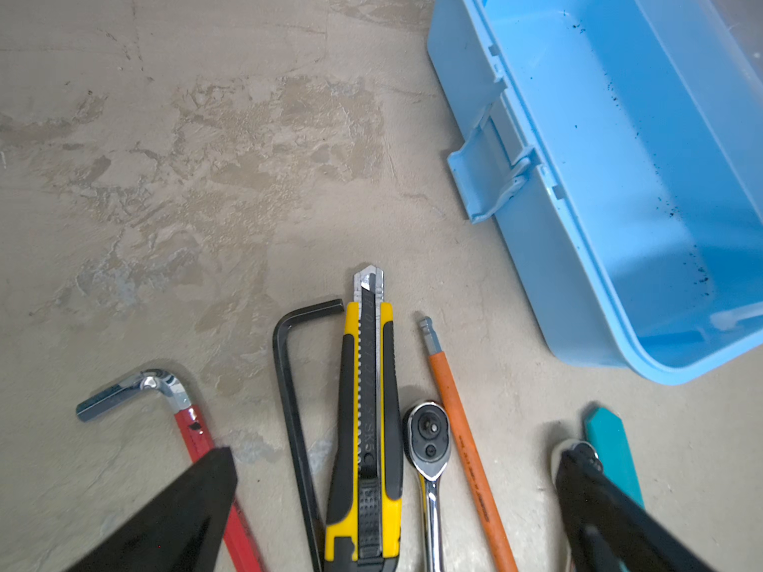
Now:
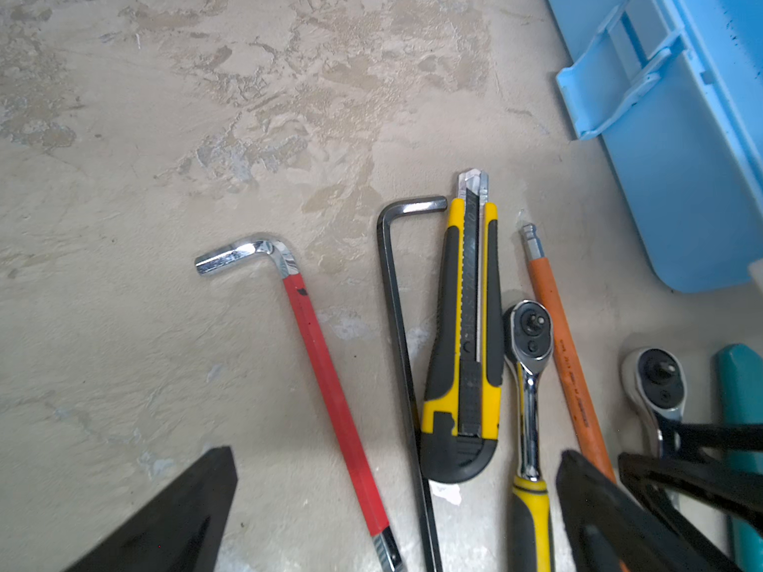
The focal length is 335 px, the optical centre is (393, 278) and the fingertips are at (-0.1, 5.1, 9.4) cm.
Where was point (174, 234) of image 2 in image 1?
[55, 376]
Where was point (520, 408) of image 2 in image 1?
[423, 511]
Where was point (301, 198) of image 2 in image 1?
[194, 316]
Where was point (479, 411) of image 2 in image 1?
[379, 530]
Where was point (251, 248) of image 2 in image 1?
[139, 385]
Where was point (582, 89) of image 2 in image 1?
[470, 173]
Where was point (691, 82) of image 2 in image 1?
[546, 195]
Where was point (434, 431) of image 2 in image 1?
[335, 558]
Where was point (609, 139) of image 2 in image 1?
[500, 219]
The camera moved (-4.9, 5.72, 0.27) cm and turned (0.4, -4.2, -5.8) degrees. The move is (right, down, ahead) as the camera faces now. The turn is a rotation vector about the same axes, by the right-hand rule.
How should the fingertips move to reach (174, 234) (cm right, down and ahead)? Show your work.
Match in image 1: (55, 376)
Lens distortion: small, but non-square pixels can throw off triangulation
Depth by eye ≈ 19.4 cm
Right of the camera = (x − centre x) × depth / focal length = (174 − 393) × 19.4 / 335 = -12.7 cm
Down from the camera = (y − centre y) × depth / focal length = (234 − 278) × 19.4 / 335 = -2.5 cm
Offset = (right, down, depth) − fingertips = (-12.7, -2.5, 19.4) − (-0.1, 5.1, 9.4) = (-12.6, -7.6, 10.0) cm
Between the fingers? no
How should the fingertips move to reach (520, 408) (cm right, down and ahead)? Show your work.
Match in image 1: (423, 511)
Lens distortion: small
Without the rotation = (423, 511) rotated by (-0.4, 4.2, 5.8) degrees = (424, 519)
Parallax in y = 519 − 408 = 111 px
Pixels from centre = 519 − 278 = 241 px
Depth = (focal length × move down − pixels from centre × move ahead) / parallax = (335 × 5.72 − 241 × 0.27) / 111 = (1916.2 − 65.07) / 111 = 1851.13 / 111 = 16.7 cm
Right of the camera ≈ 6.4 cm
Down from the camera ≈ 6.1 cm
Offset = (right, down, depth) − fingertips = (6.4, 6.1, 16.7) − (-0.1, 5.1, 9.4) = (6.5, 1.0, 7.3) cm
Between the fingers? no
